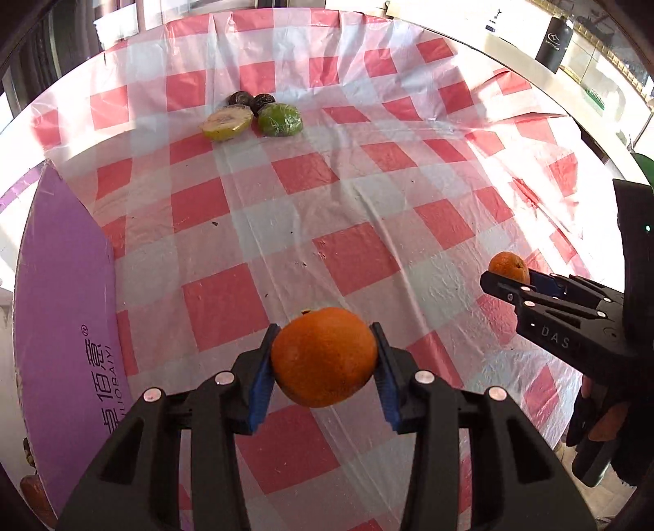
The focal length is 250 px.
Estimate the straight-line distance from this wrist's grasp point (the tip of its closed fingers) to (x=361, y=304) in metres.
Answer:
0.064

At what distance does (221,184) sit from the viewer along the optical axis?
232mm

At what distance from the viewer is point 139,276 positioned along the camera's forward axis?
6.88 inches

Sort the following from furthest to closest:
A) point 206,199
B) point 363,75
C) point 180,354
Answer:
1. point 363,75
2. point 206,199
3. point 180,354

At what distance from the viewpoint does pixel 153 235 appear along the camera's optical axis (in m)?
0.195

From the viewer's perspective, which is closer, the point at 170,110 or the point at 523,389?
the point at 523,389

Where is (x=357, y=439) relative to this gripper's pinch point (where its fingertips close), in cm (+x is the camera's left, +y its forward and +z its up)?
(-2.2, 1.1, -8.0)

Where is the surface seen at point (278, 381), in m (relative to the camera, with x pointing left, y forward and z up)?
(0.018, 0.089, -0.043)

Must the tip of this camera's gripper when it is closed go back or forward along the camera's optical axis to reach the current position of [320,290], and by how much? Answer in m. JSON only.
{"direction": "forward", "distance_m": 0.059}

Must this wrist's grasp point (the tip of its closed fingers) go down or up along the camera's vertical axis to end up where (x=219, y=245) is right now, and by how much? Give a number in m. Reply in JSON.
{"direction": "up", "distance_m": 0.054}

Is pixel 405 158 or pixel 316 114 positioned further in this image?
pixel 316 114

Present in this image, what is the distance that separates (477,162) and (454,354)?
311mm

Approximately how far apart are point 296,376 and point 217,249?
14.8 centimetres

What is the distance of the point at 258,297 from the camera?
0.181 m

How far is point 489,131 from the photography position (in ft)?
0.995

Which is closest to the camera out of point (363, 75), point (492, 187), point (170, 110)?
point (170, 110)

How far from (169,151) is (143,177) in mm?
52

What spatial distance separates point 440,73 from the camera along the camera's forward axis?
0.306 m

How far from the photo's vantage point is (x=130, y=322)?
15.5 centimetres

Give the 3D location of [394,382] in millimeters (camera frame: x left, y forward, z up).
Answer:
(-24, 79, -39)

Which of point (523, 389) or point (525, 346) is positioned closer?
point (523, 389)

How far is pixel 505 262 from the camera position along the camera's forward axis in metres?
0.166

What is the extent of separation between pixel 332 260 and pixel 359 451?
0.484 ft

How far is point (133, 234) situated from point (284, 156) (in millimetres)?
182

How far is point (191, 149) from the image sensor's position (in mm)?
257

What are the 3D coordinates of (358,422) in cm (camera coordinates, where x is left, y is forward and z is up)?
(-2.2, 14.7, -10.4)

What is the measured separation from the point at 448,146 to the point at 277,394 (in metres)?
0.396
